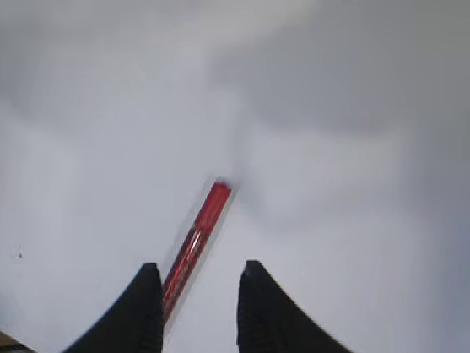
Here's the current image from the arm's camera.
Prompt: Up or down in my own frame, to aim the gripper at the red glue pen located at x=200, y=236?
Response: down

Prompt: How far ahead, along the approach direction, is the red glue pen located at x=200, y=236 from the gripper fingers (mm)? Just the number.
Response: 145

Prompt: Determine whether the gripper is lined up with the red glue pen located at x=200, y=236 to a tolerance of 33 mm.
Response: no

